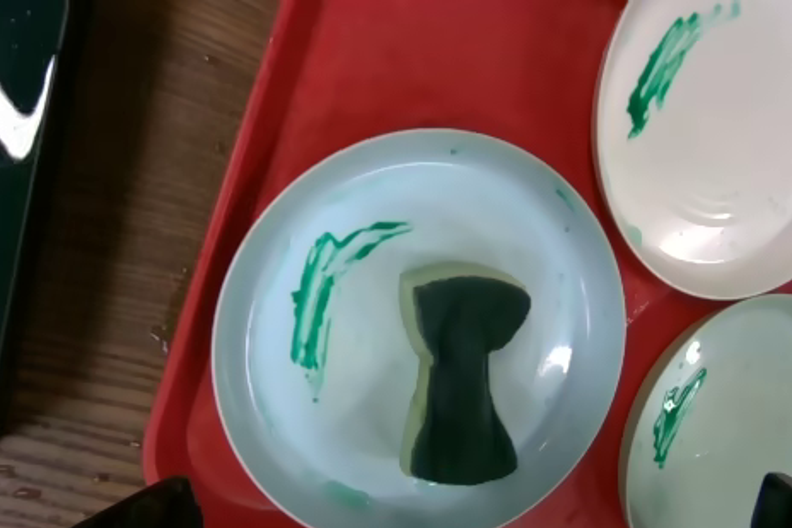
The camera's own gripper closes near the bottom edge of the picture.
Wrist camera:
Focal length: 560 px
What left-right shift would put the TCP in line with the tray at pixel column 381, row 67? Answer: 41 millimetres left
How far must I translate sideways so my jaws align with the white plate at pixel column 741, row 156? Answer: 144 millimetres right
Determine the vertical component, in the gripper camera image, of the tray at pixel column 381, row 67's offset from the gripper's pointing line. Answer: 61 millimetres up
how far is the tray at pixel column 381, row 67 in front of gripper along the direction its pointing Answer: Approx. 182 millimetres
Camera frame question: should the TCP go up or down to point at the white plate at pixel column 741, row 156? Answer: Up
